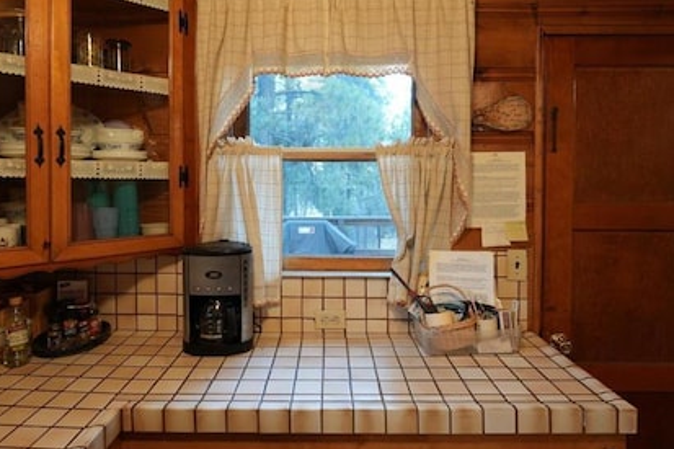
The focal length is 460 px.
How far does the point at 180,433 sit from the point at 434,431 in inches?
24.6

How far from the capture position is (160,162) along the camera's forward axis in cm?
143

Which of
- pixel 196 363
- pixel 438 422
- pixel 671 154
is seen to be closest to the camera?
pixel 438 422

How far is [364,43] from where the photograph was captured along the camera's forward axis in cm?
151

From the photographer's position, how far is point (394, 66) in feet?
5.02

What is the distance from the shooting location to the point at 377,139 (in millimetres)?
1646

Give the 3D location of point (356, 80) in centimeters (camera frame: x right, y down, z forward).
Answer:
(7, -52, 163)

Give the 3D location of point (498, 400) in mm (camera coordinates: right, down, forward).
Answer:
(398, 433, 1199)

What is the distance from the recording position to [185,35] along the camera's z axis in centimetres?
144

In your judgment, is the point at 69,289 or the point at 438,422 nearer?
the point at 438,422

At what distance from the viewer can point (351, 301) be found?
5.48ft

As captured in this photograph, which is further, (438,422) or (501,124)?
(501,124)

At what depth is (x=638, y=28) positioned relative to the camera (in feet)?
5.14

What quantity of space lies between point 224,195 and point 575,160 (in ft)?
4.02

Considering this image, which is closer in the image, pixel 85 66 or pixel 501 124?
pixel 85 66

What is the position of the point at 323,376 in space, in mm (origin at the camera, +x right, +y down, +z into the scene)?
(-41, 421, 1322)

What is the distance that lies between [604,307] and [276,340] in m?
1.15

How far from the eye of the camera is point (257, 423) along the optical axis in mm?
1139

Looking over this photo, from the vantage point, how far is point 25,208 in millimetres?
1169

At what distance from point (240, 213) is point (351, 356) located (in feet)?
1.93

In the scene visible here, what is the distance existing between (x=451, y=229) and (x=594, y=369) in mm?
703

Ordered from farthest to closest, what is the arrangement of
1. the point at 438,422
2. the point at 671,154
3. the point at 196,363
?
the point at 671,154
the point at 196,363
the point at 438,422

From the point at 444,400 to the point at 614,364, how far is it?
0.86m
